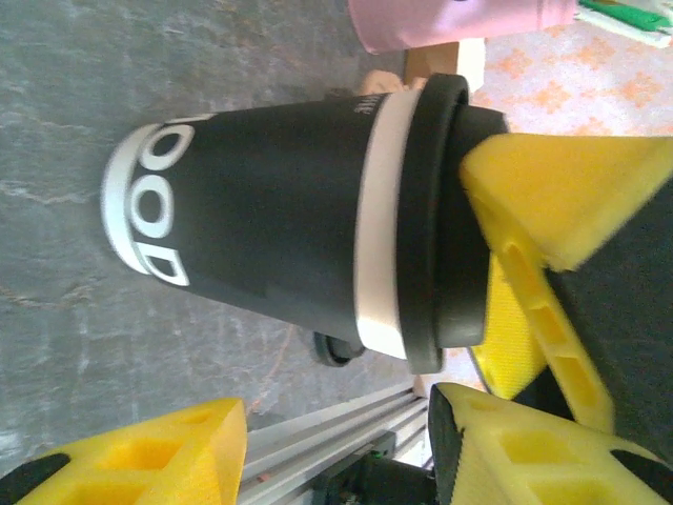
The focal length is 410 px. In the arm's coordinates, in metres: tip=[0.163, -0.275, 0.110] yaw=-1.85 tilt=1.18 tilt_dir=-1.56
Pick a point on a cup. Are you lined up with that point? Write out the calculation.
Cup: pixel (273, 221)
Going straight down, the gripper lands at: (55, 341)
Error right in the image ≈ 0.016 m
Error up in the image ≈ 0.040 m
Image right, in the arm's axes = (cos(yaw), sin(yaw)) = (cos(-1.85), sin(-1.85)) = (-0.276, -0.961)
Image up, in the arm's axes = (-sin(yaw), cos(yaw)) = (0.961, -0.276)
Move = error right * image right + error up * image up = 0.016 * (-0.276, -0.961) + 0.040 * (0.961, -0.276) = (0.034, -0.026) m
New position = tip + move = (0.163, -0.275) + (0.034, -0.026) = (0.197, -0.301) m
Length of the move = sqrt(0.034^2 + (-0.026)^2) = 0.043 m
Lined up (within 0.02 m)? 0.043 >= 0.02, so no
